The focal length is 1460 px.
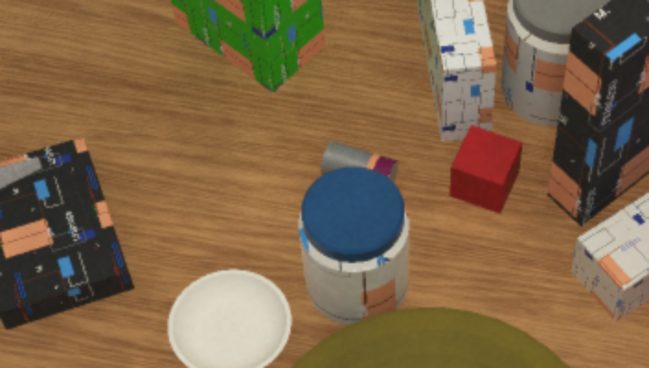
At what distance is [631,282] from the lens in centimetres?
95.1

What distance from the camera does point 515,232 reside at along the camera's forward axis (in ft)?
3.38

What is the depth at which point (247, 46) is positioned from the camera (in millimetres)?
1084

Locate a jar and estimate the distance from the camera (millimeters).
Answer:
(355, 243), 917 millimeters

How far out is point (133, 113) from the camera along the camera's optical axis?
1.10 m

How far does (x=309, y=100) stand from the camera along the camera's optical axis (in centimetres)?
110.3

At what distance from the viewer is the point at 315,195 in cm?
93.8

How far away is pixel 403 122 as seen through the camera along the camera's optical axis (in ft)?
3.57

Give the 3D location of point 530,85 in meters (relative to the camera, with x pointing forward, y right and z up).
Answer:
(1.041, 0.147, 0.071)

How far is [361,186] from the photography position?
940 mm
